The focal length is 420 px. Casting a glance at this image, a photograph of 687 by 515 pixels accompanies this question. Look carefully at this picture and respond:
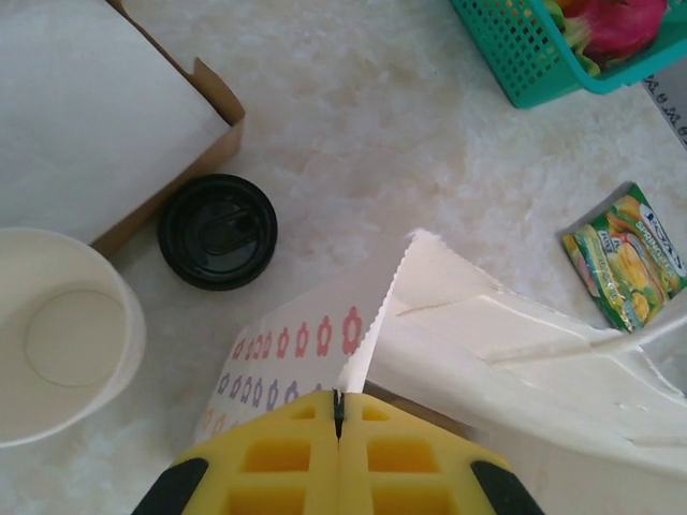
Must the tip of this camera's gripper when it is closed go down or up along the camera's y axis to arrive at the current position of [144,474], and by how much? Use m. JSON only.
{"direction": "down", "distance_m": 0.123}

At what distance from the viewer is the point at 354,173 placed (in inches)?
16.15

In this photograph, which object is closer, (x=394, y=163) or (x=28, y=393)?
(x=28, y=393)

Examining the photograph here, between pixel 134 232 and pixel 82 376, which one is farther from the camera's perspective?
pixel 134 232

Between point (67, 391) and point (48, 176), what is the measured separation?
0.502 feet

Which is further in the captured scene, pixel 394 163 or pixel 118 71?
pixel 394 163

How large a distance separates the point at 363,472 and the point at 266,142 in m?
0.36

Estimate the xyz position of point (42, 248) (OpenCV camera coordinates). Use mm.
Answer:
(-135, -6, 192)

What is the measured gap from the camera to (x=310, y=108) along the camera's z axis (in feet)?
1.34

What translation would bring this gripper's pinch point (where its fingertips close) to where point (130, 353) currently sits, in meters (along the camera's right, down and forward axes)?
(-0.096, 0.008, 0.100)

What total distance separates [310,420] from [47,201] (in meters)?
0.30

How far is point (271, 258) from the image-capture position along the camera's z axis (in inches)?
13.20

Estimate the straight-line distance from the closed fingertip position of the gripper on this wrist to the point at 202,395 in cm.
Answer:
26.8

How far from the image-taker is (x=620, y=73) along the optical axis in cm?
39.9

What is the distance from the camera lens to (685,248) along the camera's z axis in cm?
53.1

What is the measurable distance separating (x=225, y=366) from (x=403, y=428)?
0.841ft

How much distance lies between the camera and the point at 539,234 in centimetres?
46.4

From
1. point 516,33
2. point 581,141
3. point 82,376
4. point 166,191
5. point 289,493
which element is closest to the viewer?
point 289,493

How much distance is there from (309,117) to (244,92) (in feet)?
0.21

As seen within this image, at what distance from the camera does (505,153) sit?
18.58 inches

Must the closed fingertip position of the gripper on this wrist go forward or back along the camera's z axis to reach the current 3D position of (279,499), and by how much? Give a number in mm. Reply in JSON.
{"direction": "back", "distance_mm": 34}

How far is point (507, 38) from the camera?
0.45 meters

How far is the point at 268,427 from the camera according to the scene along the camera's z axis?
0.07 metres

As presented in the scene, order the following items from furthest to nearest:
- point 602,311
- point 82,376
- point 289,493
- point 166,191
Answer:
point 602,311 → point 166,191 → point 82,376 → point 289,493

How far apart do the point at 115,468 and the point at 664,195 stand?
26.49 inches

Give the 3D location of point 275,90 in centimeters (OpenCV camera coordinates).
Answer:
(-5.8, -16.3, 40.2)

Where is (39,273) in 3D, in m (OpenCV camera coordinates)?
(-0.156, 0.006, 0.220)
